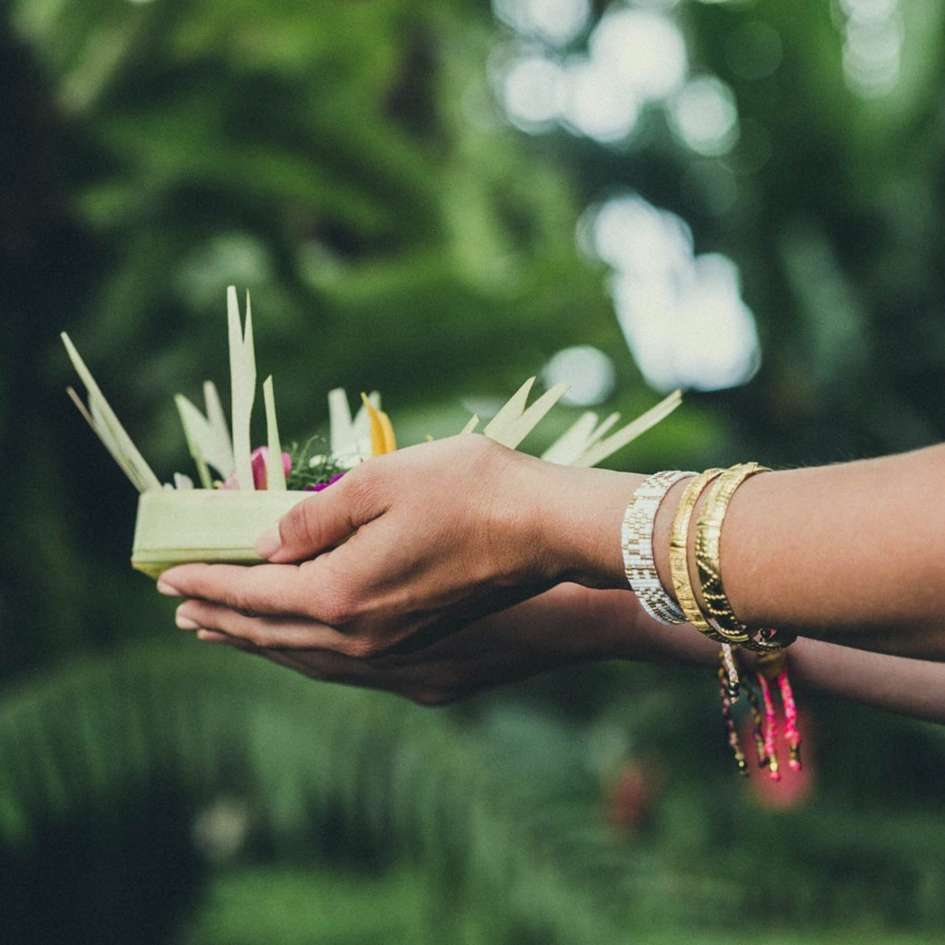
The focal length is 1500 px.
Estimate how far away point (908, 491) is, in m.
0.52
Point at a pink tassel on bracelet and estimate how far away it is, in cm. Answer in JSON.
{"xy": [758, 717], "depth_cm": 68.2}
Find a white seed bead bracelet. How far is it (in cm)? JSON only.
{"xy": [643, 547], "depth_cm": 57.6}
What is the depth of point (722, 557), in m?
0.56
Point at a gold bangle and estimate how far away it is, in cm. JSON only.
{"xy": [711, 554], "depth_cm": 56.0}
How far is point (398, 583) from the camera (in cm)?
61.6
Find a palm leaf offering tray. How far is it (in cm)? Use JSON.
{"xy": [293, 471], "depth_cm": 71.1}
